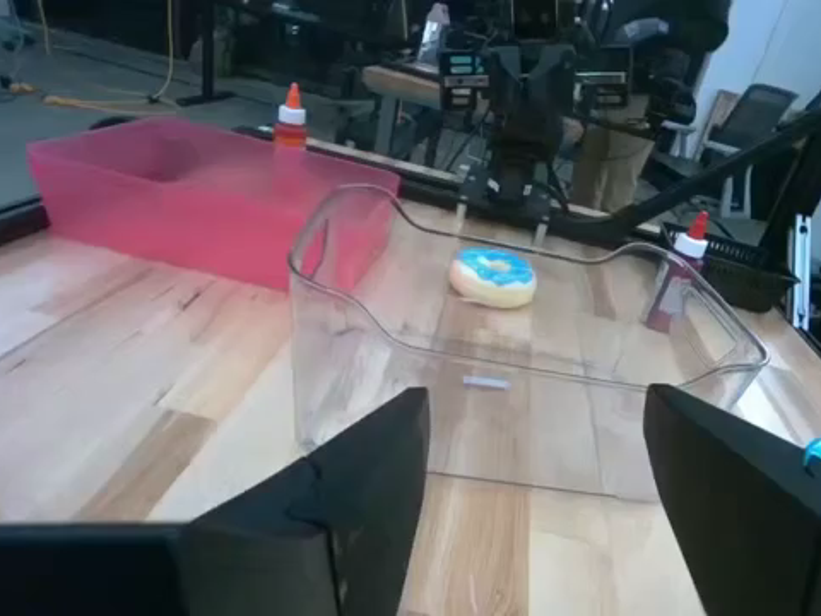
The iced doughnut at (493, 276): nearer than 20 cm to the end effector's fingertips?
No.
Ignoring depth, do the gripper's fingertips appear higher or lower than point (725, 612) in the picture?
In the picture, the gripper's fingertips appear higher than point (725, 612).
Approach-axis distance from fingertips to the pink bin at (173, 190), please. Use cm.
31.8 cm forward.
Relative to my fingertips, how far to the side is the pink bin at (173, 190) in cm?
Roughly 25.0 cm to the left.
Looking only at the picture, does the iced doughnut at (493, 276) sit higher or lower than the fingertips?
The iced doughnut at (493, 276) is higher in the picture.
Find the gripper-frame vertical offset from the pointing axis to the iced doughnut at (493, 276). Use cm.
Move 8.5 cm down.
